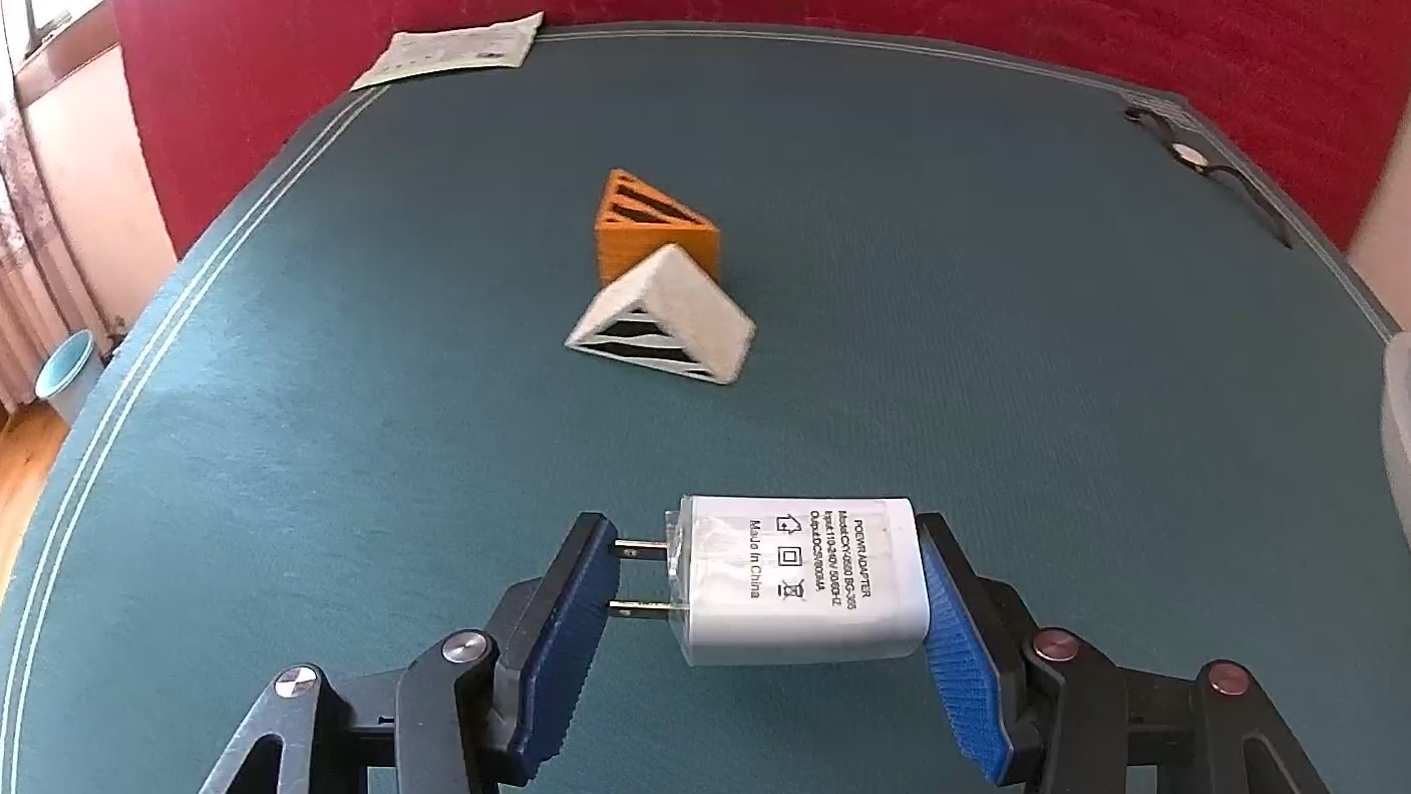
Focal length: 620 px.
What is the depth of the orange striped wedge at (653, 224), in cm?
21.0
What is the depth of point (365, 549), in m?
0.143
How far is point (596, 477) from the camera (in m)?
0.168
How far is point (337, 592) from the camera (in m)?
0.132
